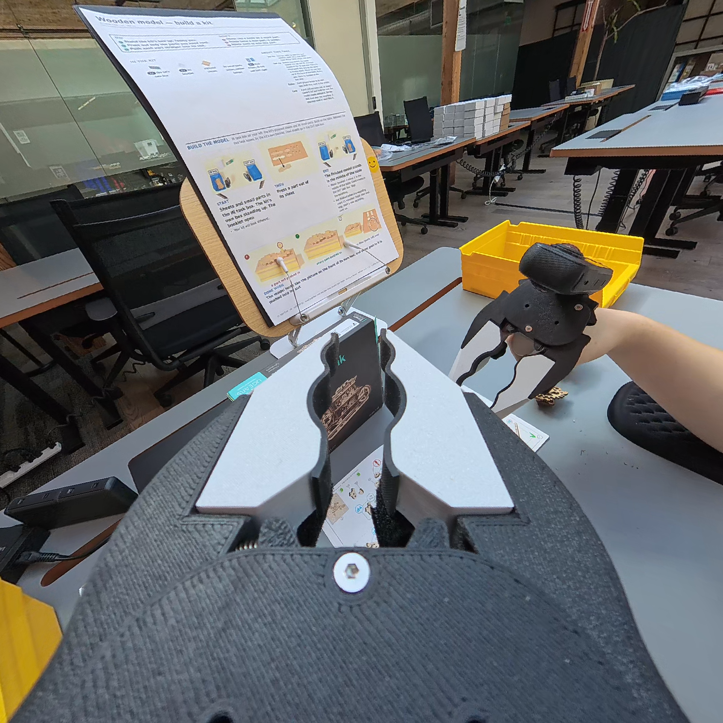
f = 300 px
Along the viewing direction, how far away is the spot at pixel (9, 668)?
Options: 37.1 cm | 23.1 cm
23.1 cm

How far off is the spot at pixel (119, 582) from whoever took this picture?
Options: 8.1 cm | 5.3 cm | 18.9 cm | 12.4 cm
5.3 cm

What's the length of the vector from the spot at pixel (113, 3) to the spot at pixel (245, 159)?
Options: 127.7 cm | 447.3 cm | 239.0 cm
447.3 cm

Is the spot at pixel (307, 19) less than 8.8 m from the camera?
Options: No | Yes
Yes

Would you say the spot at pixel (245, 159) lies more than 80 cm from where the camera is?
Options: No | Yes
No

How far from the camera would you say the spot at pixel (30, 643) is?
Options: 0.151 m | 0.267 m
0.267 m

